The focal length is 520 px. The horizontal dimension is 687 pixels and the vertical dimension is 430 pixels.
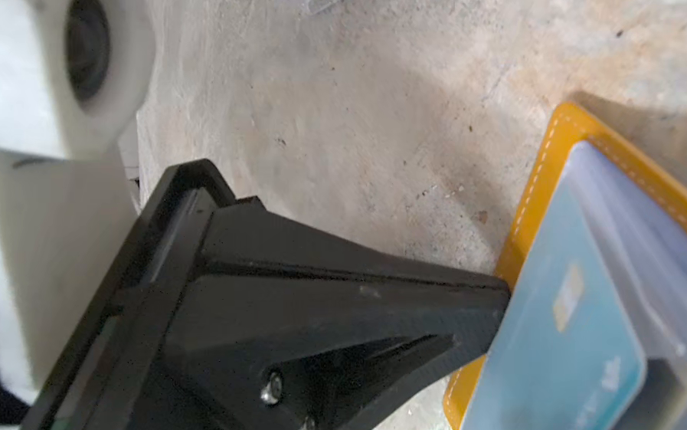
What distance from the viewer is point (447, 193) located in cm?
16.1

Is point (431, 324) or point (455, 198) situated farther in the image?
point (455, 198)

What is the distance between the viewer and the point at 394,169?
186 mm

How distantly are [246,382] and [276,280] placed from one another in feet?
0.074

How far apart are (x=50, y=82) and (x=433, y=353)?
0.098m

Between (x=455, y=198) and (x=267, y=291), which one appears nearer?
(x=267, y=291)

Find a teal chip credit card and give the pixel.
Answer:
(547, 373)

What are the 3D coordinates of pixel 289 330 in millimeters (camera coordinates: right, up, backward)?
(-11, -24, -120)

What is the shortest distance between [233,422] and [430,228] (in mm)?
79

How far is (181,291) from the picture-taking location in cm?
12.8

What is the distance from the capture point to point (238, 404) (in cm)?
12.8

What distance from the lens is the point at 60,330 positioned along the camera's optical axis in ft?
0.418

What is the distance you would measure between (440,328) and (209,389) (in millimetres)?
54

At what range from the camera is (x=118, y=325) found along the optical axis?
5.00 inches

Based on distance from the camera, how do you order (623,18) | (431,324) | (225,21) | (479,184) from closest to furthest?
1. (623,18)
2. (431,324)
3. (479,184)
4. (225,21)

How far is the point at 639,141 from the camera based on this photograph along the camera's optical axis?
10.1 cm

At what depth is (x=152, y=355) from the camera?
117mm

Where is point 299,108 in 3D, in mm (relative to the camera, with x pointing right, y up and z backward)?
(-18, 45, -251)
